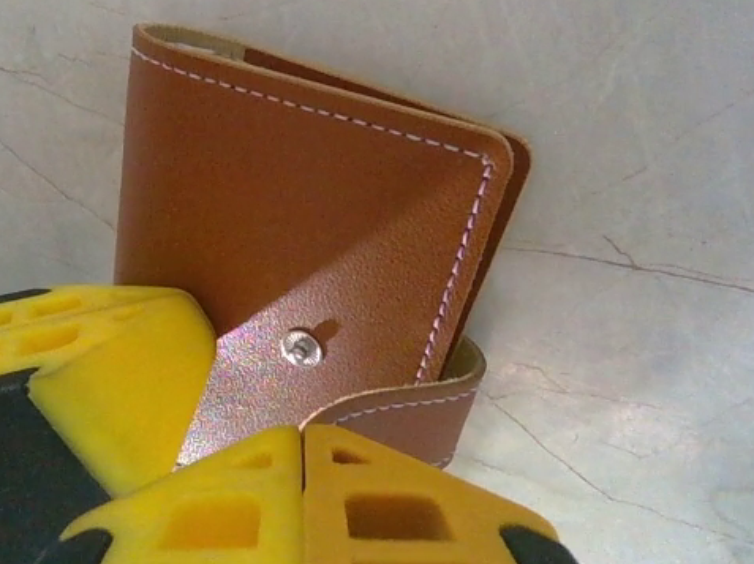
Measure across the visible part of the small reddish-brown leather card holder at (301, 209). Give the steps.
Real size: about 7.4 cm
Opposite edges: (117, 221), (454, 335)
Size in pixels = sqrt((454 - 117)^2 + (335 - 221)^2) = 356 px
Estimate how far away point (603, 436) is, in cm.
12.2
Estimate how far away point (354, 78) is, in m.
0.12
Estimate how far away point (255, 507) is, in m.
0.07
